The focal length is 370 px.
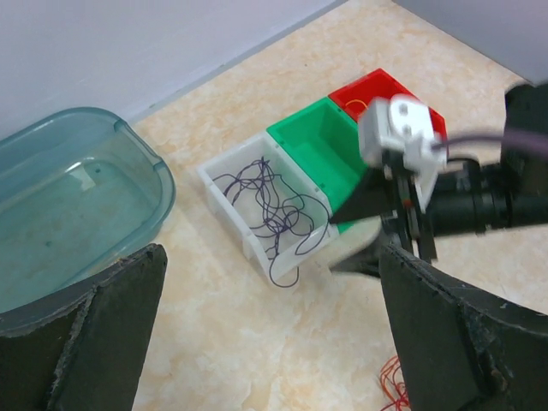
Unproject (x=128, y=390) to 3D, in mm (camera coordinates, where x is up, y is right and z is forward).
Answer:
(-56, -44, 111)

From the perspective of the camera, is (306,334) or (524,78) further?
(524,78)

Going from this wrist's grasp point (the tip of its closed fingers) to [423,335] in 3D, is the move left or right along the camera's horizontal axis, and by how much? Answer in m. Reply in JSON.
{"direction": "right", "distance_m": 0.044}

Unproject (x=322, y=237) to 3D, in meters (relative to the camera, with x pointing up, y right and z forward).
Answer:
(-0.044, 0.066, 0.507)

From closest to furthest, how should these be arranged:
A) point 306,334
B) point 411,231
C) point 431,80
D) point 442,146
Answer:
1. point 442,146
2. point 411,231
3. point 306,334
4. point 431,80

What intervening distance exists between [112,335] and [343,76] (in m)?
0.708

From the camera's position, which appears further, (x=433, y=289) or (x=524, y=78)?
(x=524, y=78)

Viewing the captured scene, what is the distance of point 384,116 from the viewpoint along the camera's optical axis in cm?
24.8

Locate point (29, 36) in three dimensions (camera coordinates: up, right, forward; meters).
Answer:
(0.214, -0.310, 0.461)

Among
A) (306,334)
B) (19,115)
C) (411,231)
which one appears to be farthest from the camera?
(19,115)

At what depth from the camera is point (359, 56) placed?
2.472ft

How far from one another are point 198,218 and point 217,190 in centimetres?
8.5

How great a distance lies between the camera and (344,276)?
0.521 m

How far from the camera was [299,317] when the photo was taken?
0.491 meters

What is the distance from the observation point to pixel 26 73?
0.488 m

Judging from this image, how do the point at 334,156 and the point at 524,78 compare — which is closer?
the point at 334,156

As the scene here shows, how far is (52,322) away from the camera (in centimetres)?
7.4

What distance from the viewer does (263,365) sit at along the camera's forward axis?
46.0cm

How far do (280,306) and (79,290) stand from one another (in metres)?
0.422

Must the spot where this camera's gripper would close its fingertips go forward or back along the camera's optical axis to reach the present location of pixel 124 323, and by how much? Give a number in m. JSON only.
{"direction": "back", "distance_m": 0.041}

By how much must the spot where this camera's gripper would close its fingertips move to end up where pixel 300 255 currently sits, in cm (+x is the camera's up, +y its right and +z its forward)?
(-4.7, 3.7, 34.5)

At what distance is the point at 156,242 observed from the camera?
53.2 centimetres

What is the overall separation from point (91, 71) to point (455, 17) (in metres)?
0.784

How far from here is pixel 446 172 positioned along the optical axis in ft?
0.988

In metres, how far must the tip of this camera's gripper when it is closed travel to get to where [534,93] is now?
0.200

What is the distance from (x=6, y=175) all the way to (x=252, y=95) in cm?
41.5
